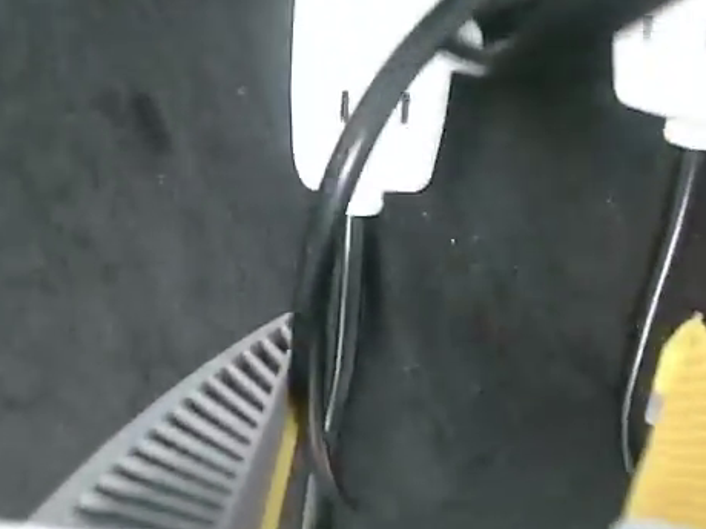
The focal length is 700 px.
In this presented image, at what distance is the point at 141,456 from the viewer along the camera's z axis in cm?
9.2

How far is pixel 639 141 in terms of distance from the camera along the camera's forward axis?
15.4 centimetres

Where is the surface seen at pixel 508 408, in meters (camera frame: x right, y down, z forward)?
(0.040, 0.037, 0.183)

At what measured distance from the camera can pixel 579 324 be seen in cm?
17.2

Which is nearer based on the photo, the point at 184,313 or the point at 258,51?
the point at 258,51

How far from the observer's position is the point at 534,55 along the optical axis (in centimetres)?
14.9

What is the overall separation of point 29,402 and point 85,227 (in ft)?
0.184

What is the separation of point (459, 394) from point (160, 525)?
113 millimetres

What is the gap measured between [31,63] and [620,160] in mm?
136

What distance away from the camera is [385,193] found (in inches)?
6.45

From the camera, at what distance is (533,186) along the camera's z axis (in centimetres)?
16.0

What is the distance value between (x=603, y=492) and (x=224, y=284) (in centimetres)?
11.4

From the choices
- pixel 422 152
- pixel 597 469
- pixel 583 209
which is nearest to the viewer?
pixel 422 152

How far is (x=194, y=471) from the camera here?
9.1cm

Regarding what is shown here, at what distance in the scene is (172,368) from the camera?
187 millimetres

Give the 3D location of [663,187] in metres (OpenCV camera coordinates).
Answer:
(0.070, -0.017, 0.158)

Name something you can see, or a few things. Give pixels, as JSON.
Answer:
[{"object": "black cable", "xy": [364, 121]}, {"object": "white outlet socket", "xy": [370, 60]}]

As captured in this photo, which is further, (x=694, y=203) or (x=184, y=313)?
(x=184, y=313)
